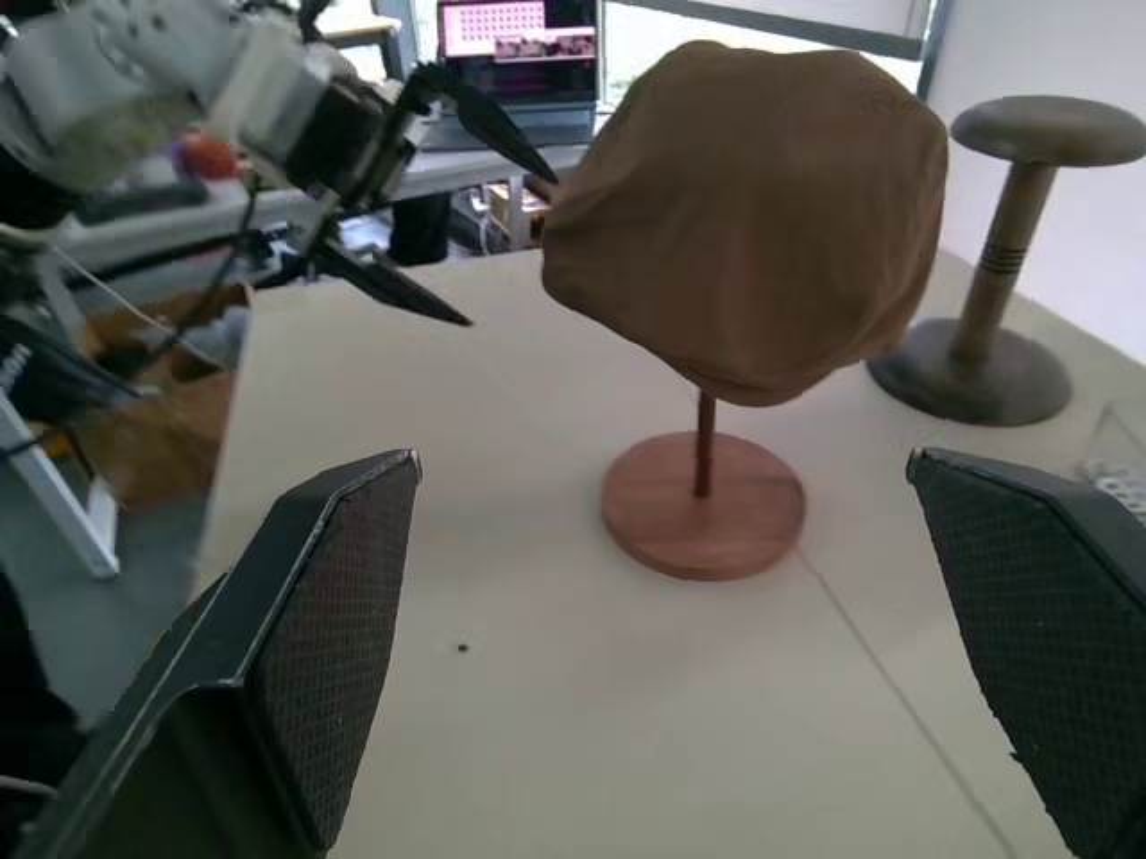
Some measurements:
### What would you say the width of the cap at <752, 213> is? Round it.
Somewhere near 0.19 meters.

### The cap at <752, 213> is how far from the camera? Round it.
The cap at <752, 213> sits about 0.33 meters away.

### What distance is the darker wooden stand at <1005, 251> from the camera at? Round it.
The depth is 0.55 meters.

